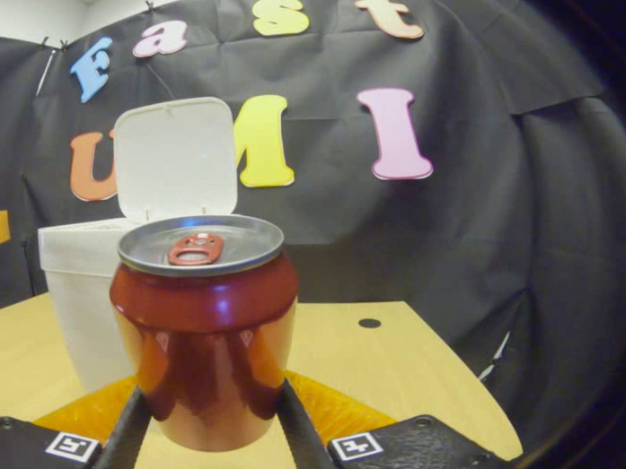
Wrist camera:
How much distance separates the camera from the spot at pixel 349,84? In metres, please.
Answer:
about 0.72 m
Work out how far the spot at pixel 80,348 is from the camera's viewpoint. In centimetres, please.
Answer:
about 20 cm
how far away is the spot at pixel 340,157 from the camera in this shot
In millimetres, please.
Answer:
about 726 mm
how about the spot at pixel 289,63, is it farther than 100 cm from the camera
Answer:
no
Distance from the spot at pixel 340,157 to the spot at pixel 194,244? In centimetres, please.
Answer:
about 69 cm
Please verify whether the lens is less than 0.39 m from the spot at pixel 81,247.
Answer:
yes
